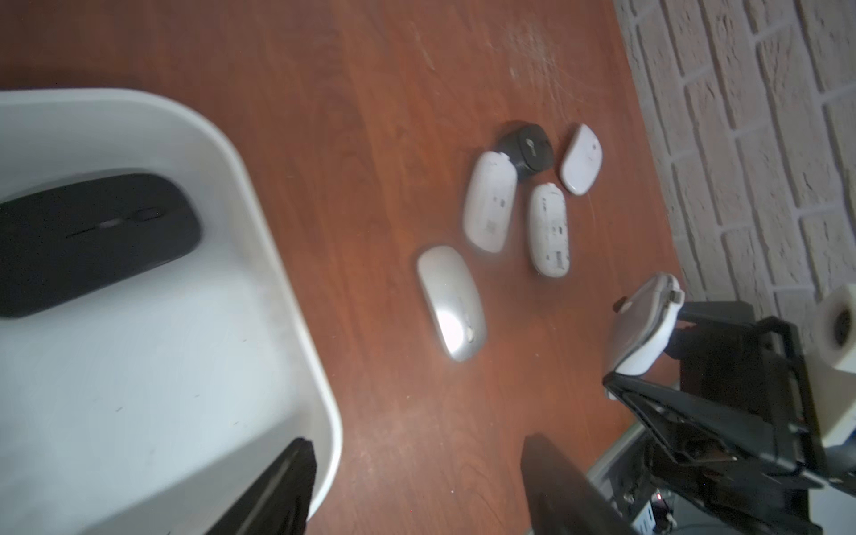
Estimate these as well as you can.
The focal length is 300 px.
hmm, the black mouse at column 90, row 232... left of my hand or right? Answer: left
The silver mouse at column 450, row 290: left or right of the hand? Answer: right
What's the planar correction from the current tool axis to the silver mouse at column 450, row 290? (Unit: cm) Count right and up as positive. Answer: (2.8, -5.8)
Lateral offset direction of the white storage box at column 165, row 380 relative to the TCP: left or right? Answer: left
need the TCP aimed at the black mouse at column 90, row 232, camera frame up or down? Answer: up
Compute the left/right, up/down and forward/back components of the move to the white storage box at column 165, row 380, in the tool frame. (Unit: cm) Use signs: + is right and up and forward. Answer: (-16.7, -5.7, 8.3)
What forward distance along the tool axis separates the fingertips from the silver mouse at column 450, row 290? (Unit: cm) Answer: 19.5
